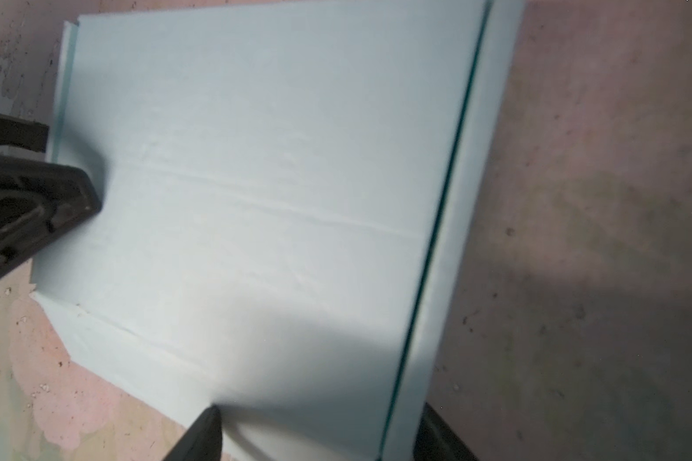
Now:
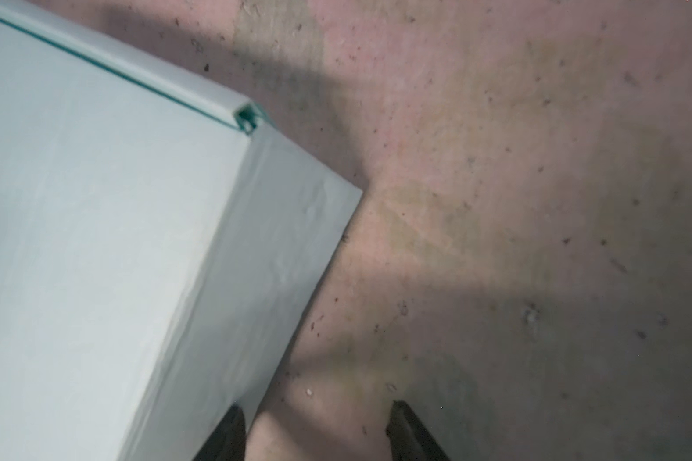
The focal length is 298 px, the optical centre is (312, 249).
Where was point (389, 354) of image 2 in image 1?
[557, 359]
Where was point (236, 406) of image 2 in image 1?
on the gripper
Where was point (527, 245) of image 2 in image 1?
out of view
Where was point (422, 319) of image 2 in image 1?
[603, 325]
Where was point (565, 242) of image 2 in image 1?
out of view
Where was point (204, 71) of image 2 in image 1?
hidden
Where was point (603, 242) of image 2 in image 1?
out of view
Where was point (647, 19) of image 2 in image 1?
out of view
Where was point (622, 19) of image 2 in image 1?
out of view
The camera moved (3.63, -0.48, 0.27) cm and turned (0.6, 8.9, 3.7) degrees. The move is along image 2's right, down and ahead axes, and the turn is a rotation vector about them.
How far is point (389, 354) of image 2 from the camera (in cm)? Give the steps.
Same point in image 1: (557, 359)
Lens distortion: small, but non-square pixels can throw off triangulation
Depth ≈ 9.8 cm
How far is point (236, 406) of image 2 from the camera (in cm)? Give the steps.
Same point in image 1: it moves with the camera, so can't triangulate
Depth ≈ 9.3 cm
